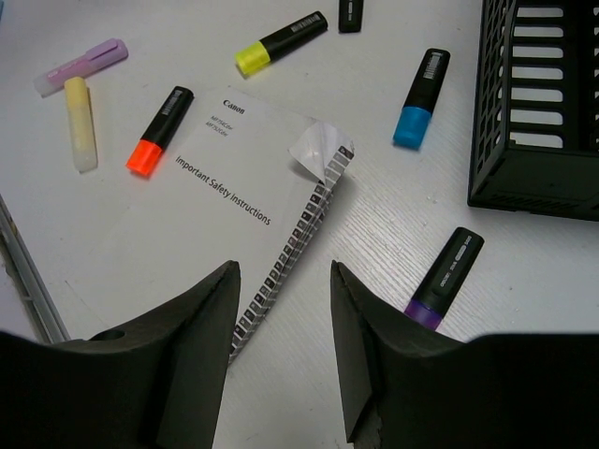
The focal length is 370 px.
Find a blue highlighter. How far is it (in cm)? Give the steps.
Location: (418, 107)
Opposite edges: (409, 93), (435, 102)
Apparent size = √((435 - 409)² + (102 - 93)²) = 28 px
True size ≈ 2.6 cm
Depth = focal length · true size / apparent size = 370 · 2.6 / 28 = 34.4 cm
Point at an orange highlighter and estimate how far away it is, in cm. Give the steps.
Location: (142, 163)
Opposite edges: (136, 173), (186, 88)
Apparent size = √((186 - 136)² + (173 - 88)²) = 99 px
True size ≈ 10.8 cm
Depth = focal length · true size / apparent size = 370 · 10.8 / 99 = 40.4 cm
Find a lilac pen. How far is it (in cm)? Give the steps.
Location: (107, 53)
Opposite edges: (36, 87), (124, 45)
Apparent size = √((124 - 36)² + (87 - 45)²) = 98 px
True size ≈ 12.1 cm
Depth = focal length · true size / apparent size = 370 · 12.1 / 98 = 45.7 cm
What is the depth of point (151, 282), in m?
0.338
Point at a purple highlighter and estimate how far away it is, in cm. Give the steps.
Location: (431, 301)
Opposite edges: (430, 268), (461, 286)
Apparent size = √((461 - 430)² + (286 - 268)²) = 36 px
True size ≈ 2.6 cm
Depth = focal length · true size / apparent size = 370 · 2.6 / 36 = 26.7 cm
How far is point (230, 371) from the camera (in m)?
0.304
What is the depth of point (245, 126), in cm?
36.4
